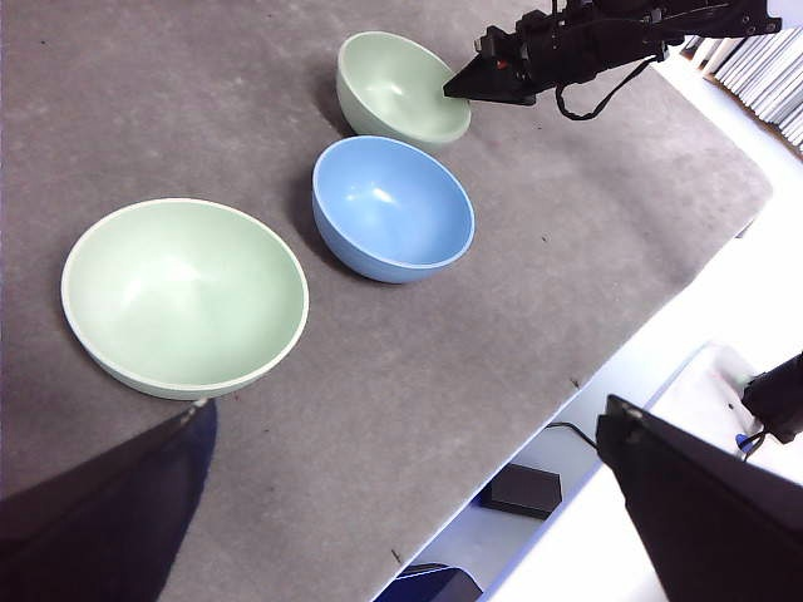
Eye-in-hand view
In a selfie-style mirrored version of this photo, is the green bowl at [185, 297] on the right side?
(1) yes
(2) no
(1)
If a printed copy of the photo were rotated by 180 degrees twice, where would the green bowl at [185, 297] be, right or left?
(1) right
(2) left
(2)
